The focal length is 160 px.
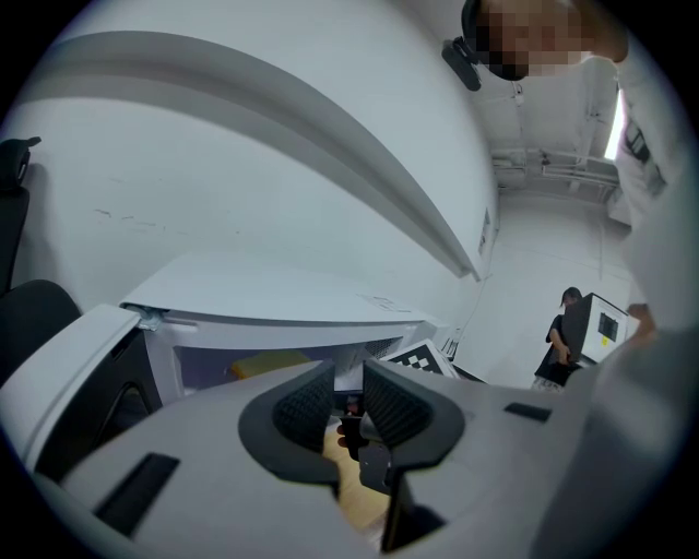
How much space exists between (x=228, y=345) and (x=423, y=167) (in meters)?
0.931

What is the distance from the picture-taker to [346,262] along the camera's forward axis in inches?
28.64

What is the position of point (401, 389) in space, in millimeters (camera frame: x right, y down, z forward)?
(23, 50, 65)

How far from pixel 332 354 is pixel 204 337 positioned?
1.030 ft

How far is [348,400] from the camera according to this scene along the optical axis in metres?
0.176

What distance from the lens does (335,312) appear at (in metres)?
0.176

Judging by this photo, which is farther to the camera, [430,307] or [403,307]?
[430,307]

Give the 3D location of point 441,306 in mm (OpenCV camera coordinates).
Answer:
(1002, 290, 1656)

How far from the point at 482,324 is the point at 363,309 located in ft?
9.176

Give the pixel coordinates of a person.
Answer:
[555,329]

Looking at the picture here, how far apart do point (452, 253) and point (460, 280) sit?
566mm

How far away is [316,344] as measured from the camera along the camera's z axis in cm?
15.2

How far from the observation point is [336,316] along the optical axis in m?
0.168

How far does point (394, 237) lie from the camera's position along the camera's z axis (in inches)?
35.52

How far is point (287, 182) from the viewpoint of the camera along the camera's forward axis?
0.494 m

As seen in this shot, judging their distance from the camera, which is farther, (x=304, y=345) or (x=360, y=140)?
(x=360, y=140)

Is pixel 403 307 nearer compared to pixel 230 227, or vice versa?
pixel 403 307

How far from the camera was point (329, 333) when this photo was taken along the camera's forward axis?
157 mm
